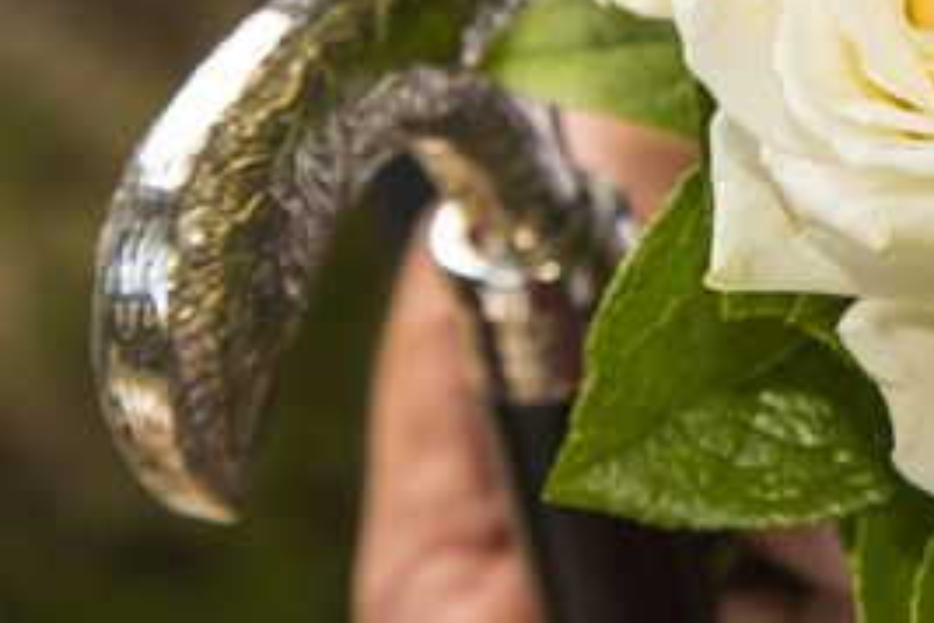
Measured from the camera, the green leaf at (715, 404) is 538 mm away.
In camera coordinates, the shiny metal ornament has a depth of 547 mm.
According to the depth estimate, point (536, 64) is 569 mm from the camera.
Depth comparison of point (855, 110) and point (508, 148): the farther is point (508, 148).
